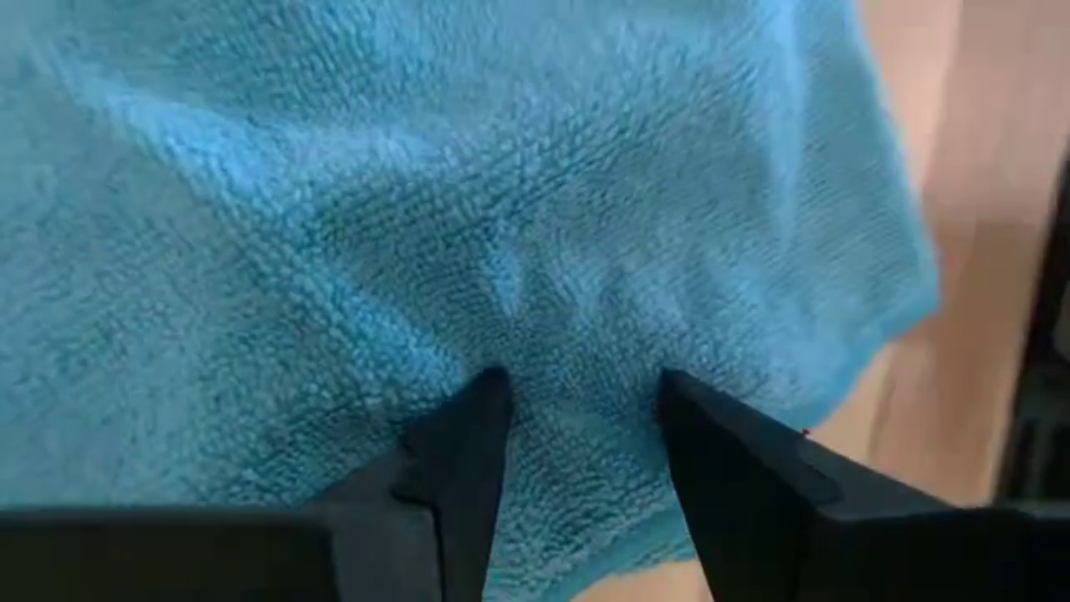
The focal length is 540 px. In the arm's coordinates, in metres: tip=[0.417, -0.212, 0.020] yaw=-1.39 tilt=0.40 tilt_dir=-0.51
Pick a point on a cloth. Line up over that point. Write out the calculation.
Cloth: pixel (575, 362)
Where the gripper would land: (588, 400)
Offset right in the image: about -0.002 m
Offset up in the image: about 0.009 m
Image right, in the arm's axes = (cos(yaw), sin(yaw)) = (cos(-1.39), sin(-1.39)) = (0.180, -0.984)
Image up, in the arm's axes = (-sin(yaw), cos(yaw)) = (0.984, 0.180)
Move = offset right * image right + offset up * image up = -0.002 * (0.180, -0.984) + 0.009 * (0.984, 0.180) = (0.008, 0.004) m
Target = tip + move = (0.417, -0.212) + (0.008, 0.004) = (0.425, -0.208) m
Length of the move = sqrt(0.008^2 + 0.004^2) = 0.009 m
Lined up to begin with (within 0.02 m)? 0.009 < 0.02, so yes
